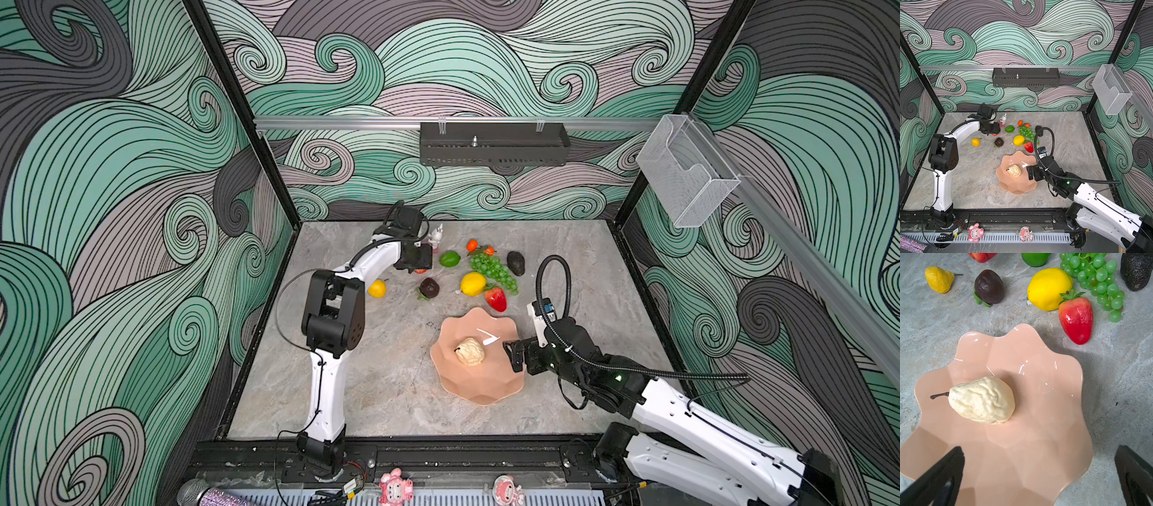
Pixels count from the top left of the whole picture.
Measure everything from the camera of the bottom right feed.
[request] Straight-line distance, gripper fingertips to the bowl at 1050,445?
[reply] Approximately 12.4 cm.
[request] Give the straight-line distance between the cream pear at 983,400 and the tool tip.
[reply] Approximately 12.9 cm.
